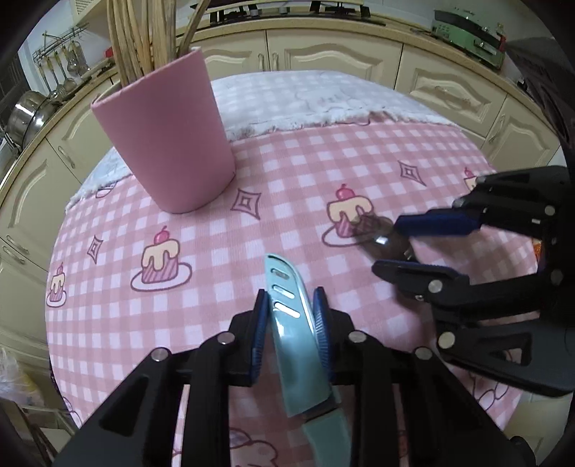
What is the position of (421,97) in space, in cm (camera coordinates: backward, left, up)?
(-50.7, -42.5, 46.2)

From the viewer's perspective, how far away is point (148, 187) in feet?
0.451

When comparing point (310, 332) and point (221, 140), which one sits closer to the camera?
point (310, 332)

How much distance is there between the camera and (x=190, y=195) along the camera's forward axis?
149 mm

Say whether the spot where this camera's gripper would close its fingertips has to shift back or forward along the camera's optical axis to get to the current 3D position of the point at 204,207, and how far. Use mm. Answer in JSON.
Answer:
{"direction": "forward", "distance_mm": 33}

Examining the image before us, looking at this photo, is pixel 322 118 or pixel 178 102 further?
pixel 322 118

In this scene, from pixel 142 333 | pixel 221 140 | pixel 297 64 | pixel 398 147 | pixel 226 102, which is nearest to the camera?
pixel 142 333

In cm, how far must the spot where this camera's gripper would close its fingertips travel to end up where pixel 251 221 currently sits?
6.0

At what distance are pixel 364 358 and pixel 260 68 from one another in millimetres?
796

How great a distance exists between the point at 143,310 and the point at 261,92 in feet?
0.948

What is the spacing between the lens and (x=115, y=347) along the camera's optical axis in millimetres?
110

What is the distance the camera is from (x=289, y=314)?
0.114 metres

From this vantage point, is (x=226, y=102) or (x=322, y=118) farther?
(x=226, y=102)

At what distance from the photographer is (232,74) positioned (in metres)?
0.600

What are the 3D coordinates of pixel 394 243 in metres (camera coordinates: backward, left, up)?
(-0.140, -0.072, -0.002)

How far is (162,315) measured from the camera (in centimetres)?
12.4

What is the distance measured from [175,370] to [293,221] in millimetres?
117

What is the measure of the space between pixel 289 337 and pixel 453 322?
80 mm

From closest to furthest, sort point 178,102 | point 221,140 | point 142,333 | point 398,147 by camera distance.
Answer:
1. point 178,102
2. point 142,333
3. point 221,140
4. point 398,147

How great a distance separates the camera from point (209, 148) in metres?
0.135

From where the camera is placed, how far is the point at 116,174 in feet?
0.644

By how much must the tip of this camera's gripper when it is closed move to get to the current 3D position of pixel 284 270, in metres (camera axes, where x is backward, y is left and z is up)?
(-0.001, 0.003, 0.017)

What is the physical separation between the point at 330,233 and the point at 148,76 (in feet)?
0.477

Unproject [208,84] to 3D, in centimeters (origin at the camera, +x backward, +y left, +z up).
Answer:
(-11.2, 5.3, 10.3)

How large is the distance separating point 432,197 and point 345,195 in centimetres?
8.0

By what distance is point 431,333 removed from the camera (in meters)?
0.109

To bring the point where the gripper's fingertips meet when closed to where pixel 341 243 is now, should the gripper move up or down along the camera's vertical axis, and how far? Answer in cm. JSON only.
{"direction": "up", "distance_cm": 3.3}
